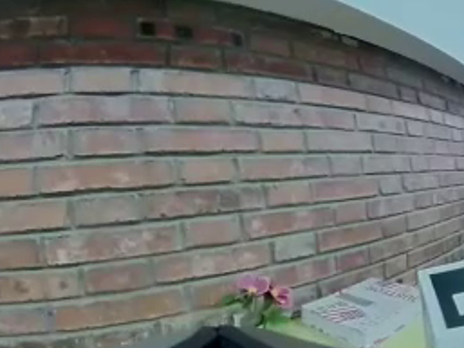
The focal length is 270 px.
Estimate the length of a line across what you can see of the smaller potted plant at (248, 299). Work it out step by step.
Actual size ≈ 10.8 cm
Edges: (225, 298), (291, 303)
Size in the image = sqrt((291 - 225)^2 + (303 - 298)^2) = 66 px
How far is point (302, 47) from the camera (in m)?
0.60
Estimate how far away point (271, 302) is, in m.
0.40
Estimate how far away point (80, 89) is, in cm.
43.8
